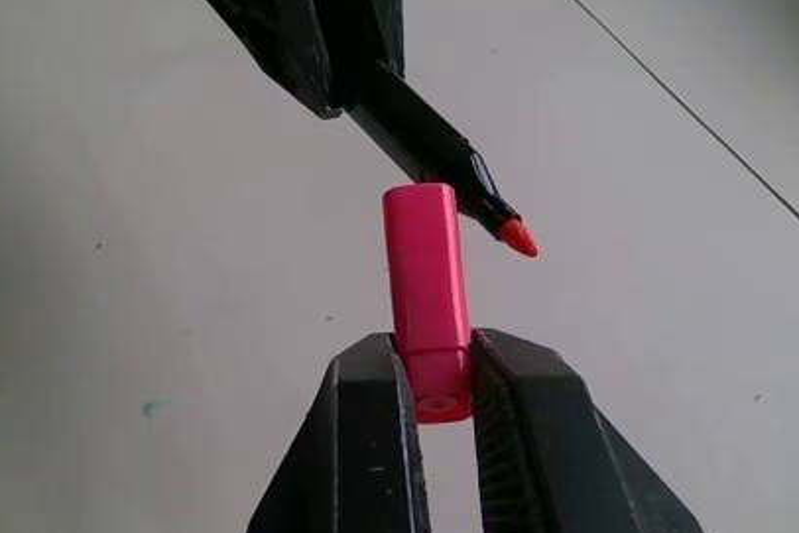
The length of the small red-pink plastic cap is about 3.3 centimetres.
